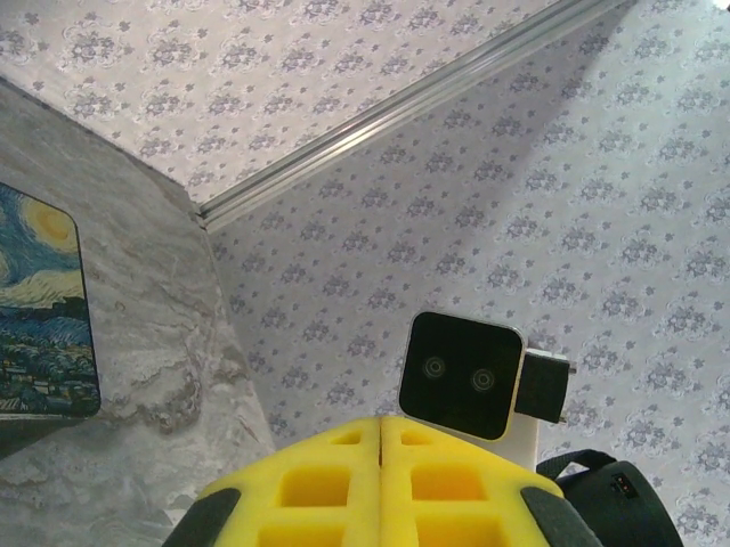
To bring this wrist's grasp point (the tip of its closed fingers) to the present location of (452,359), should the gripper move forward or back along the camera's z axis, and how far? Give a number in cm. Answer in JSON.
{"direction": "forward", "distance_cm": 7.3}

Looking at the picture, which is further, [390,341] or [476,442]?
[390,341]

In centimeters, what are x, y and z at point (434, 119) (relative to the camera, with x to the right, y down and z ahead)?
(11.6, -28.4, 81.6)

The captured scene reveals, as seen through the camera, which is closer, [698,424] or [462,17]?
[698,424]

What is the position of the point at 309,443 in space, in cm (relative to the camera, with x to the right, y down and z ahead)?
(-1.0, 2.9, 7.7)

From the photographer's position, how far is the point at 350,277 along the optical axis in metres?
0.791

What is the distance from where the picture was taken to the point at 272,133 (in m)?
0.775

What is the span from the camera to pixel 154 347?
0.525m

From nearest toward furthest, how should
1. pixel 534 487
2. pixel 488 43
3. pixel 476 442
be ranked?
1. pixel 534 487
2. pixel 476 442
3. pixel 488 43

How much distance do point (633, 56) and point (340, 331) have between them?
0.681 meters

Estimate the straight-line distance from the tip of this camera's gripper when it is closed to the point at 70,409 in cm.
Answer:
28.2

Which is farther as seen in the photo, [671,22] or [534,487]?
[671,22]

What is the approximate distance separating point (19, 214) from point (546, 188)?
69.1cm

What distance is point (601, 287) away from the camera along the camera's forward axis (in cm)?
67.8

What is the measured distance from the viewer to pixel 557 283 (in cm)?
69.7

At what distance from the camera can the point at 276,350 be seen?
0.797 metres

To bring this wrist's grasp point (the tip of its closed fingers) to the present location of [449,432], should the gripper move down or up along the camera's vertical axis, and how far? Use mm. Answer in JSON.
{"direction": "down", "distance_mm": 23}

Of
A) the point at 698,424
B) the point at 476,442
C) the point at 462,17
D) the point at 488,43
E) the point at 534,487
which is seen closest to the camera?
the point at 534,487

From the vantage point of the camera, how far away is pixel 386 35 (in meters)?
0.684

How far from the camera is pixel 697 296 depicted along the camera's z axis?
63.9cm

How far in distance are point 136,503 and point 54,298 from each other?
0.209 metres

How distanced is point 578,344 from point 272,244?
0.555 meters

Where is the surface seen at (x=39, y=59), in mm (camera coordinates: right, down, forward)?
(-379, -245, 506)

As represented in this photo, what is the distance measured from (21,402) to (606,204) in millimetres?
753

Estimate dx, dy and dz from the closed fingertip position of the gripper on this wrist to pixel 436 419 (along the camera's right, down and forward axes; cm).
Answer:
(2.3, 1.9, 7.2)

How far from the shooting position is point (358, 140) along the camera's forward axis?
837 mm

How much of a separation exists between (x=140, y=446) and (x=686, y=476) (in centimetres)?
67.5
